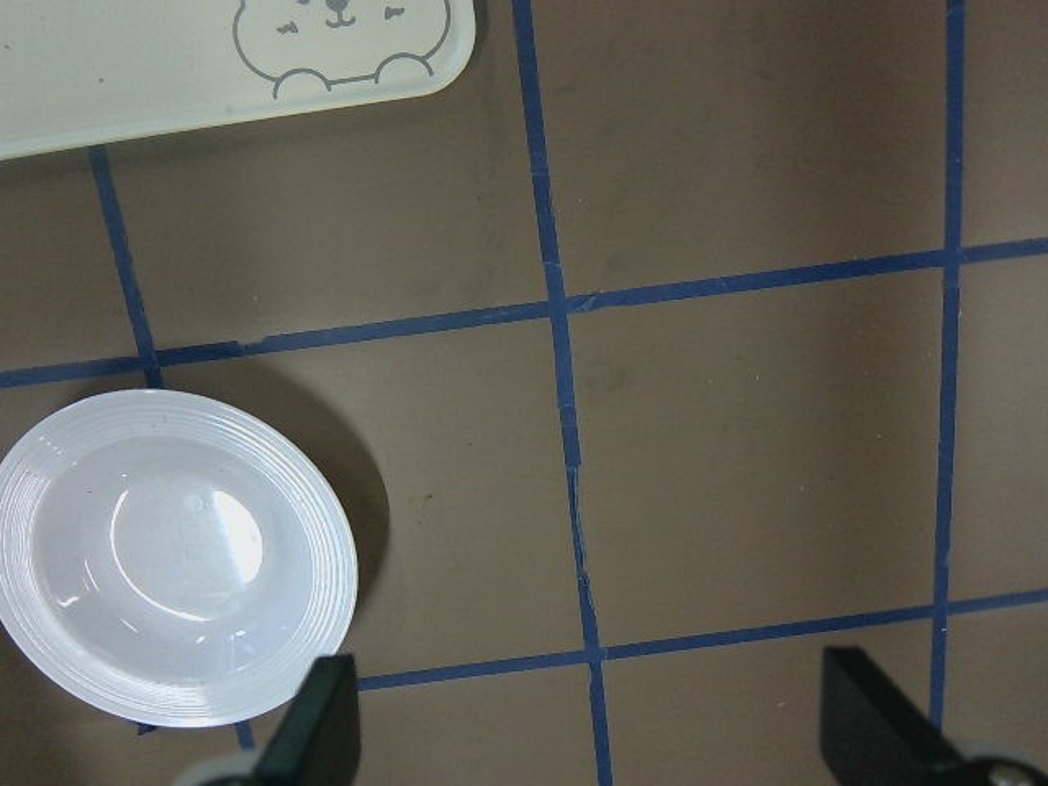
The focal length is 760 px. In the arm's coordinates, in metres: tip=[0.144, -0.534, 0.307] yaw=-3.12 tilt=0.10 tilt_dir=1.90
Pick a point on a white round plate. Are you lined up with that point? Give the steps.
White round plate: at (164, 555)
Spot straight below the gripper: (532, 385)
Offset right in the image ≈ -0.234 m
Offset up in the image ≈ -0.102 m
Image right, in the arm's axes = (cos(yaw), sin(yaw)) = (cos(-3.12), sin(-3.12)) = (-1.000, -0.022)
Image up, in the arm's axes = (-sin(yaw), cos(yaw)) = (0.022, -1.000)
Move = offset right × image right + offset up × image up = -0.234 × (-1.000, -0.022) + (-0.102) × (0.022, -1.000) = (0.232, 0.107) m
Goal = tip + move = (0.144, -0.534) + (0.232, 0.107) = (0.376, -0.427) m
Length of the move = √(0.232² + 0.107²) = 0.255 m
Lined up (within 0.02 m)? 0.255 ≥ 0.02, so no
